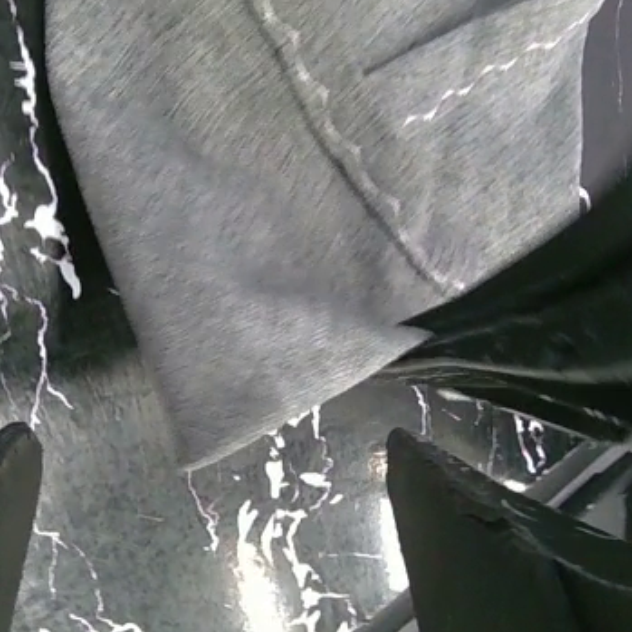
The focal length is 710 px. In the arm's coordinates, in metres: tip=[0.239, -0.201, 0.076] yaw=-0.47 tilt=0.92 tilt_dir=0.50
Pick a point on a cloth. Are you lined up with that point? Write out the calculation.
Cloth: pixel (319, 107)
Spot straight below the gripper: (77, 390)
Offset right in the image ≈ 0.081 m
Offset up in the image ≈ 0.087 m
Image right, in the arm's axes = (cos(yaw), sin(yaw)) = (cos(-0.47), sin(-0.47)) = (0.892, -0.453)
Image up, in the arm's axes = (-sin(yaw), cos(yaw)) = (0.453, 0.892)
Move = offset right × image right + offset up × image up = 0.081 × (0.892, -0.453) + 0.087 × (0.453, 0.892) = (0.112, 0.041) m
Goal = tip + move = (0.239, -0.201) + (0.112, 0.041) = (0.351, -0.160) m
Length of the move = √(0.112² + 0.041²) = 0.119 m
Lined up (within 0.02 m)? 0.119 ≥ 0.02, so no
